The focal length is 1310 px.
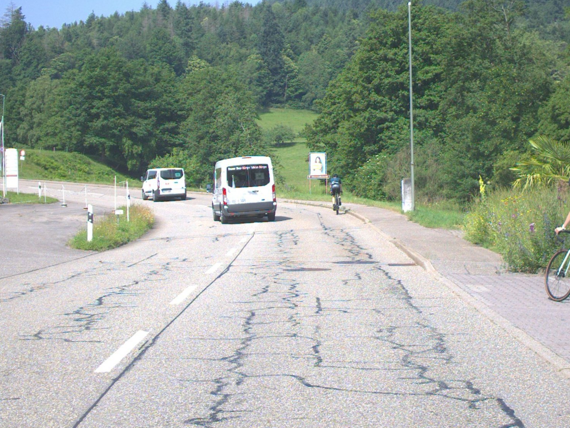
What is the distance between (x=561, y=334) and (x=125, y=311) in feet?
17.1

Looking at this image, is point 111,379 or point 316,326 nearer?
point 111,379

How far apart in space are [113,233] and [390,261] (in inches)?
532

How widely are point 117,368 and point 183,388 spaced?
1254 mm

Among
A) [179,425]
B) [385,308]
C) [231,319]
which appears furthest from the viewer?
[385,308]

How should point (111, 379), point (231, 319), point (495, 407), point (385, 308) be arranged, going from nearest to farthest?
point (495, 407) → point (111, 379) → point (231, 319) → point (385, 308)

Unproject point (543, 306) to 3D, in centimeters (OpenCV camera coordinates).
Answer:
(309, 110, 1561)

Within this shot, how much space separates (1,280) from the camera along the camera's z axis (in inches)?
845

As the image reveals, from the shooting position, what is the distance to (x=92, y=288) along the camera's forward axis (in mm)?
18842

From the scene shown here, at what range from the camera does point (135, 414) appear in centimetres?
861

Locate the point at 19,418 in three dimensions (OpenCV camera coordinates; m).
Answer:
(-1.72, 1.31, 8.54)

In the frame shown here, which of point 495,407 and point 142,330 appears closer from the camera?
point 495,407

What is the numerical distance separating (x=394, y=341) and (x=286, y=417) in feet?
13.5

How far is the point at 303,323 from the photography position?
13.8 m

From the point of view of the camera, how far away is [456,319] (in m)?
14.3

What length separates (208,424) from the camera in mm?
8308

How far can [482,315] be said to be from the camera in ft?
48.1

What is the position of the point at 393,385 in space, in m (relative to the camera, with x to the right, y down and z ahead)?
(0.81, 1.28, 9.83)

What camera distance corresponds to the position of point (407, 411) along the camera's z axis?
881cm

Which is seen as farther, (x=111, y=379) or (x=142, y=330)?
(x=142, y=330)

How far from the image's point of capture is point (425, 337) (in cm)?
1273

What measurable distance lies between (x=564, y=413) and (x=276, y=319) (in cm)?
587

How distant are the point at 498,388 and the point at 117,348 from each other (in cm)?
379
